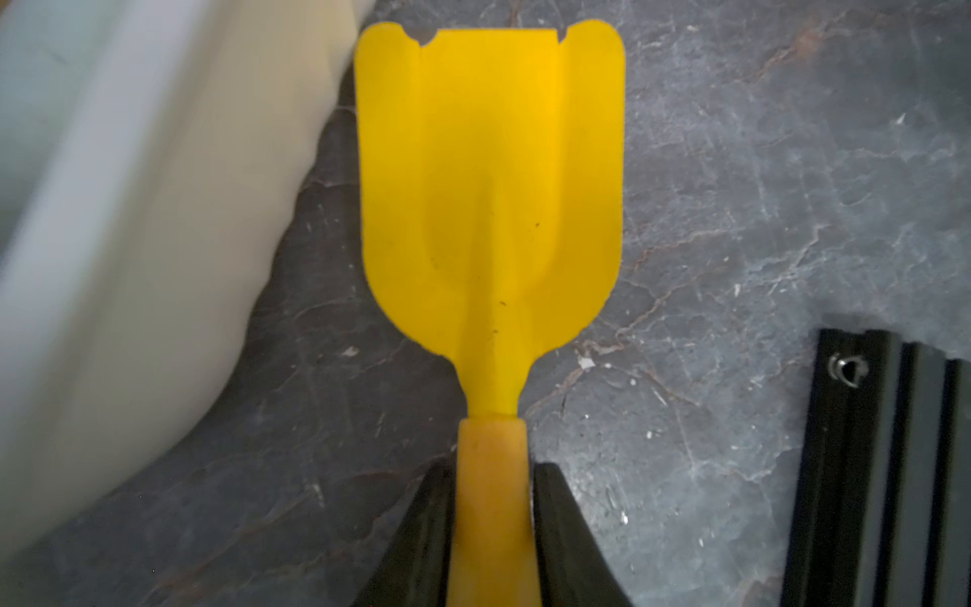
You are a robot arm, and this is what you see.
How far should the hand move laterally to line up with the black grooved metal rail @ (x=887, y=463)? In inches, please. Round it. Just the number. Use signs: + is right. 5
How big is the gap between the gripper tips and the yellow shovel @ (x=490, y=184)? In inches, please. Round it. Just the number. 3
What's the camera depth reading for the black grooved metal rail @ (x=887, y=463)? In inches, please. Round it. Just the number. 4
